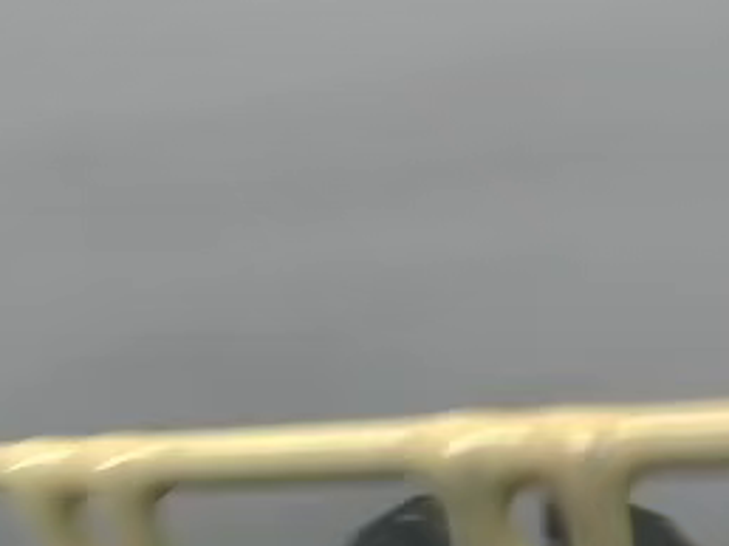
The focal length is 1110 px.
As far as I can tell, the spot at [498, 504] is 79 mm from the camera.
The camera is separated from the spot at [49, 530] by 103 mm.
Seen from the camera, the spot at [117, 519] lies at a depth of 96 mm.
In camera coordinates, the spot at [445, 448] has a depth of 83 mm.
The distance separating the spot at [498, 504] and the spot at [117, 519] is roughly 36 mm.
